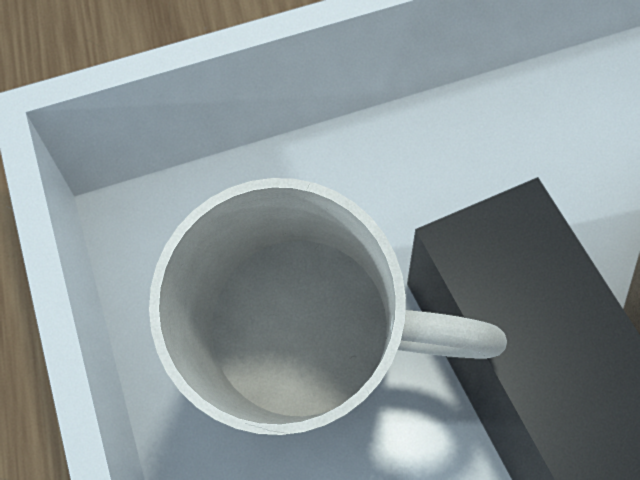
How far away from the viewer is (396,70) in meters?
0.426

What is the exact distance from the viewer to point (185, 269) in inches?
11.74

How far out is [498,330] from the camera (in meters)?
0.293

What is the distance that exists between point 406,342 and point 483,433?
2.60 inches

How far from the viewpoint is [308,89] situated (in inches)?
16.37

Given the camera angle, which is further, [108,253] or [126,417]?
[108,253]

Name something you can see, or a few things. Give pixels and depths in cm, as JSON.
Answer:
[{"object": "mug", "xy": [289, 308], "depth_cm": 36.8}]

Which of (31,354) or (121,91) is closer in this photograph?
(121,91)

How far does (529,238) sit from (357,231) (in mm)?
89

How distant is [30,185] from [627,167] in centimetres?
26.9

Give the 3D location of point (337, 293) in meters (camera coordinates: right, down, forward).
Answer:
(0.007, 0.022, 0.368)

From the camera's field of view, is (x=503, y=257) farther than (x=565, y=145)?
No

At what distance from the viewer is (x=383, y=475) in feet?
1.213

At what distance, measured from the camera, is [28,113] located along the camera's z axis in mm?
366

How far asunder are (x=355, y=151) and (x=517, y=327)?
0.137 metres

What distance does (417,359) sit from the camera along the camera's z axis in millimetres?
390

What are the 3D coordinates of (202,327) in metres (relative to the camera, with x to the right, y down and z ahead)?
(-0.045, 0.033, 0.346)

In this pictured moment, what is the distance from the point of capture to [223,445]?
14.83 inches
